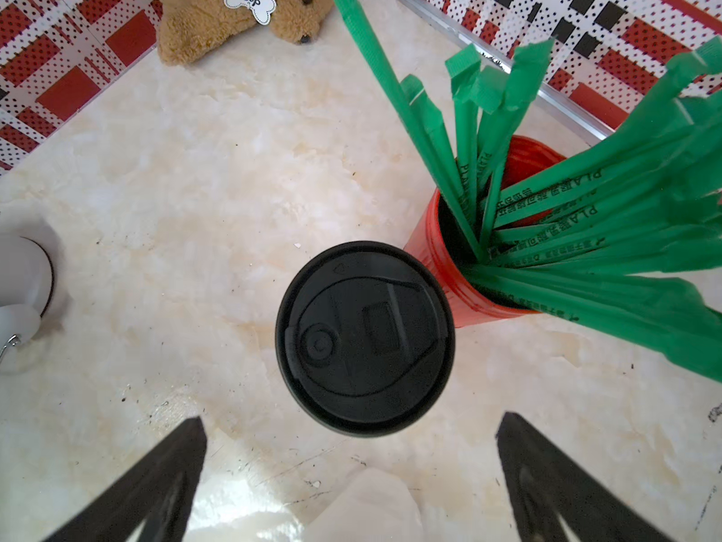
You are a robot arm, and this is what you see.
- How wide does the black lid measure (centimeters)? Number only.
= 8.2
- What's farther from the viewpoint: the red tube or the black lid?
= red tube
